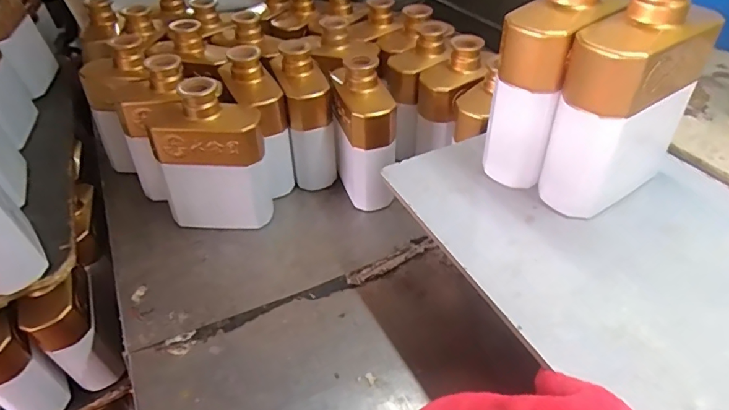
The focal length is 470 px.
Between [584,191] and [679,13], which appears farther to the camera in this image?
[584,191]

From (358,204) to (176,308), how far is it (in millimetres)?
226

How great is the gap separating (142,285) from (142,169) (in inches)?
6.11

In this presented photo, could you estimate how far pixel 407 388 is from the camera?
1.318 feet

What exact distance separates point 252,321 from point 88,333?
215 millimetres

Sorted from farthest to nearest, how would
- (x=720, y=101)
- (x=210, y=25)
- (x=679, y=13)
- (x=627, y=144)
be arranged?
1. (x=210, y=25)
2. (x=720, y=101)
3. (x=627, y=144)
4. (x=679, y=13)

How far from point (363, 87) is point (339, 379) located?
0.29m

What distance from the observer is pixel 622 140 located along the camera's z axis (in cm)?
32.0

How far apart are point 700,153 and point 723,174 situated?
0.99 inches

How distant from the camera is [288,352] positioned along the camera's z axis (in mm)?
426

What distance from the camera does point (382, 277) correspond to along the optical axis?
0.49 meters

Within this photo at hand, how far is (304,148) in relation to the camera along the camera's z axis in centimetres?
55.2

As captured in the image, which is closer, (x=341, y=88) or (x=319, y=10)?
(x=341, y=88)

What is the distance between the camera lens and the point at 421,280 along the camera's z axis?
19.33 inches

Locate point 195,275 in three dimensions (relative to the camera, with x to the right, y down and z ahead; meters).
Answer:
(-0.178, 0.075, 0.499)

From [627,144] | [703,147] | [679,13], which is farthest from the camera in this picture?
[703,147]

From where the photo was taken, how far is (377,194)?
0.55 meters

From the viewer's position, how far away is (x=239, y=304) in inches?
18.42

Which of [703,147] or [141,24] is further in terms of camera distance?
[141,24]

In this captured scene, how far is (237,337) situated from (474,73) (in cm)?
37.2

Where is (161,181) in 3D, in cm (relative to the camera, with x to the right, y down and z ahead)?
(-24.3, -2.8, 56.8)

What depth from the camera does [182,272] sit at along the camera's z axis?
1.644ft

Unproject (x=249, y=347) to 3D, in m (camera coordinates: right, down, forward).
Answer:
(-0.106, 0.131, 0.435)
